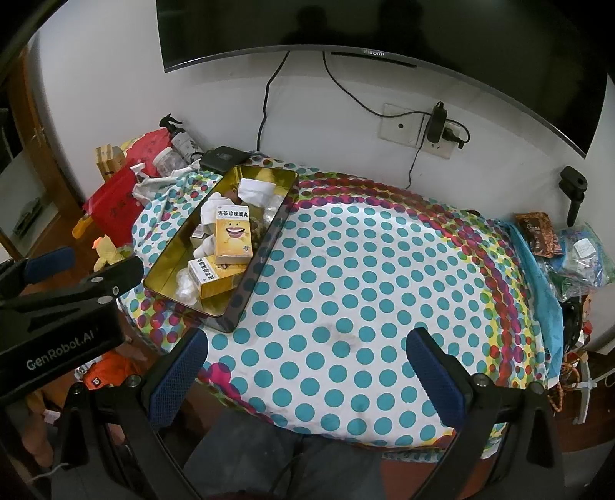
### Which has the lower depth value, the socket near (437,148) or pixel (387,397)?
Pixel (387,397) is nearer.

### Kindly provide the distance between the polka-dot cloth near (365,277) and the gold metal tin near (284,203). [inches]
Around 7.5 inches.

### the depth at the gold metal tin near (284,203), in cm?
Maybe 41.2 centimeters.

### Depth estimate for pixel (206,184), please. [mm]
The depth is 524 millimeters.

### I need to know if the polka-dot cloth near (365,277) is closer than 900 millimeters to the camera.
Yes.

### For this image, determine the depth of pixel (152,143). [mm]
That's 554 millimeters.

